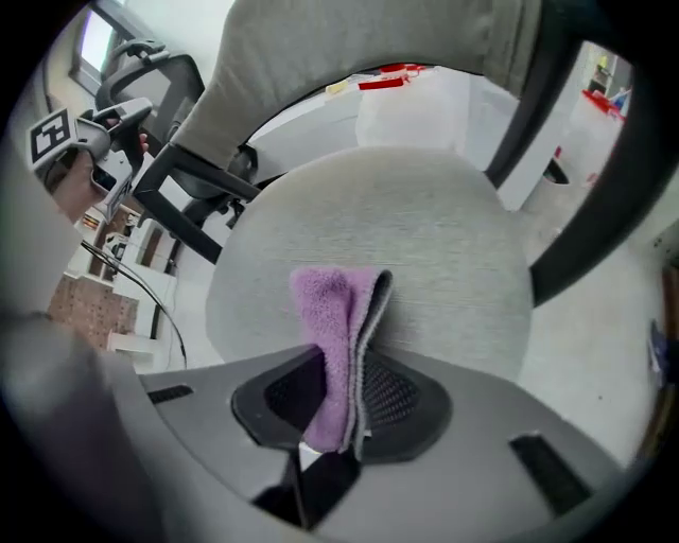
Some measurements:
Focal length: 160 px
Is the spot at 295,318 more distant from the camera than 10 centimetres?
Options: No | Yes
Yes

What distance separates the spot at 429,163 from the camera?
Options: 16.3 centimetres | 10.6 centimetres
16.3 centimetres

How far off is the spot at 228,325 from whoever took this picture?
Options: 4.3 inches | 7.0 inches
7.0 inches

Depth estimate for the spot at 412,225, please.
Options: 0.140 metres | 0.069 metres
0.140 metres

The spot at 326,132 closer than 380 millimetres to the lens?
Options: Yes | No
No

